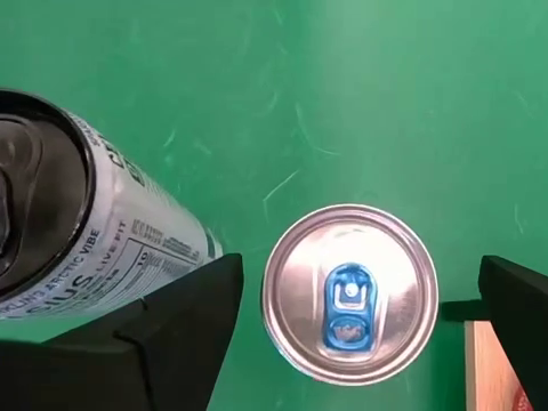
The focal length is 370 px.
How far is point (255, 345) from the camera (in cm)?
22.8
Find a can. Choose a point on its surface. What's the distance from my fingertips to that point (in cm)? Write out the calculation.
Where the fingertips would meet: at (364, 270), depth: about 10.9 cm
Can: at (79, 238), depth: about 8.5 cm
Ahead = object depth - fingertip depth = 8.5 - 10.9 = -2.4 cm
Right of the fingertips: about -6.8 cm
Down from the fingertips: about -1.1 cm
Total distance = sqrt(ahead^2 + right^2 + down^2) = sqrt((-2.4)^2 + (-6.8)^2 + (-1.1)^2) = 7.3 cm
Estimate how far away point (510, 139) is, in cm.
28.2
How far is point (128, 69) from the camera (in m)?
0.271
